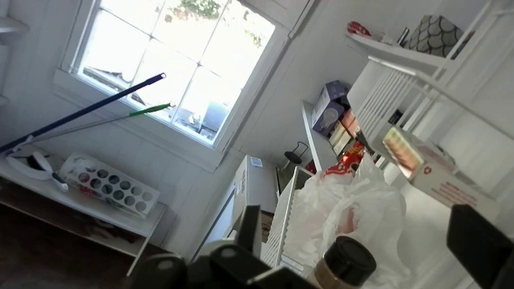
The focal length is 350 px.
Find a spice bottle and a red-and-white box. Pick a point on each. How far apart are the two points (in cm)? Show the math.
Spice bottle: pixel (344, 268), depth ≈ 29.4 cm
Red-and-white box: pixel (431, 172), depth ≈ 21.8 cm
Difference in the image plane ≈ 9.1 cm
Depth difference = 29.4 − 21.8 = 7.6 cm
Total distance = √(difference in the image plane² + depth difference²) = √(9.1² + 7.6²) = 11.9 cm
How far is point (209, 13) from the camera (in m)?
1.487
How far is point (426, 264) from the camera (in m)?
0.324
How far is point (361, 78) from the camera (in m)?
0.452
